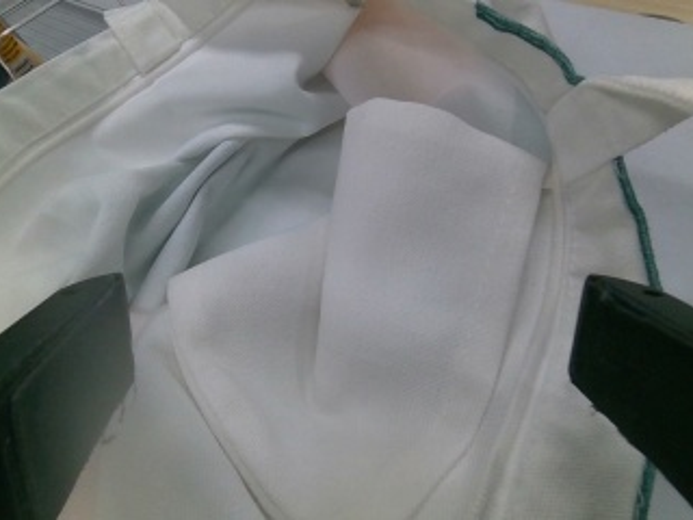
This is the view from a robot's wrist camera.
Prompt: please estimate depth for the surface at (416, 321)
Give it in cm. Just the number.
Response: 13.9

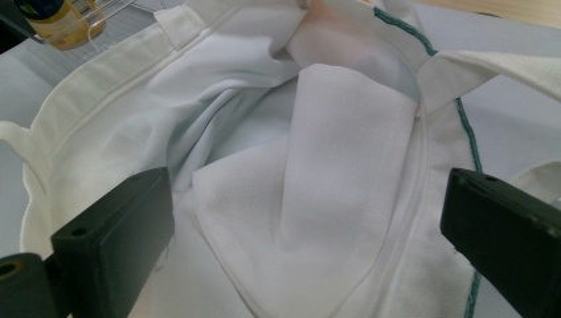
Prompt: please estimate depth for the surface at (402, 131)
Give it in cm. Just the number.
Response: 15.0

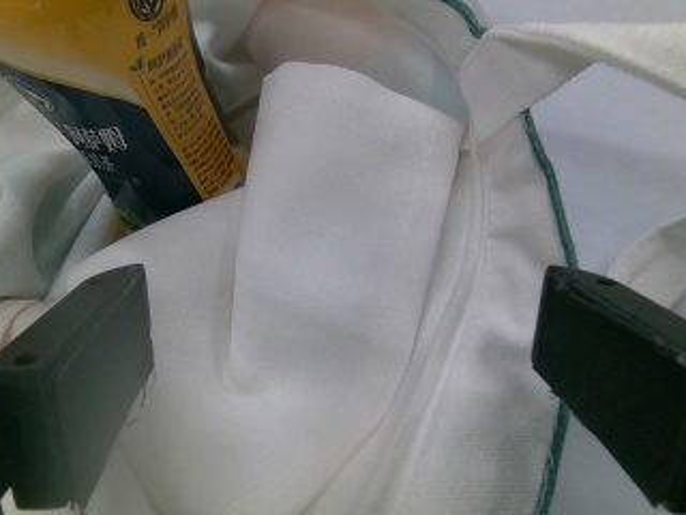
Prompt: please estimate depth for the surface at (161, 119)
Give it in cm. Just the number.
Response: 13.3

